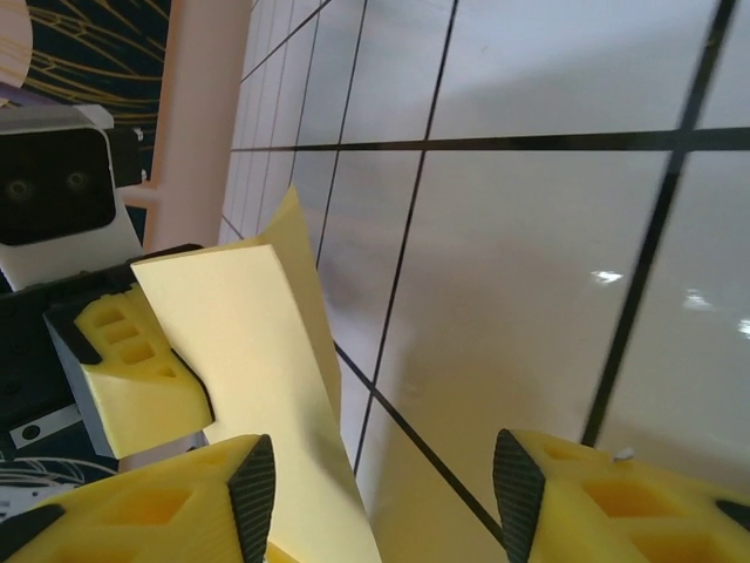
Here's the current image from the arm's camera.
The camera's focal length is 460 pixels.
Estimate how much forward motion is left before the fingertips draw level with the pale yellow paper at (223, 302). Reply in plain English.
Counting only the direction the gripper points, the pale yellow paper at (223, 302) is ahead of the jaw tips by 25 millimeters.
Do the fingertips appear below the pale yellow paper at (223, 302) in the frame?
Yes.
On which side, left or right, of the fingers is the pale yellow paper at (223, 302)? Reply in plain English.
Aligning the TCP with the pale yellow paper at (223, 302) requires a shift to the left.
